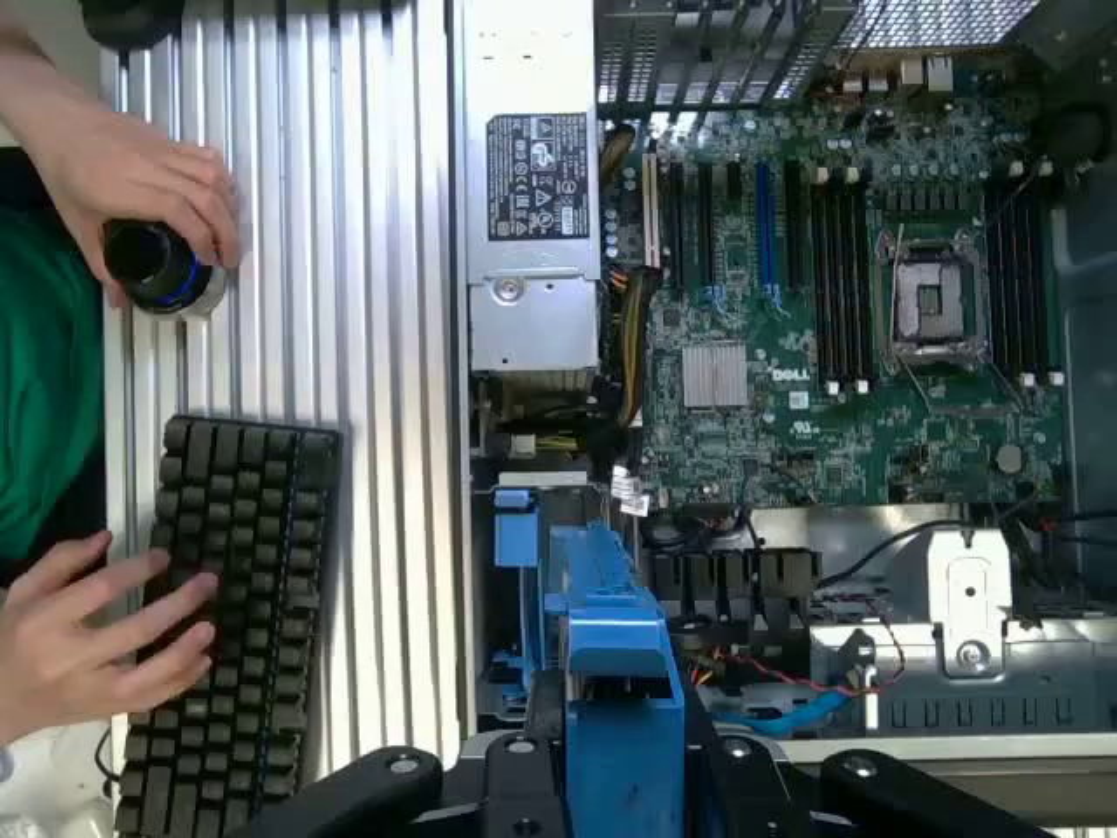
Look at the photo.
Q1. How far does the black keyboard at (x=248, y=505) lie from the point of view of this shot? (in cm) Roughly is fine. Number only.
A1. 46

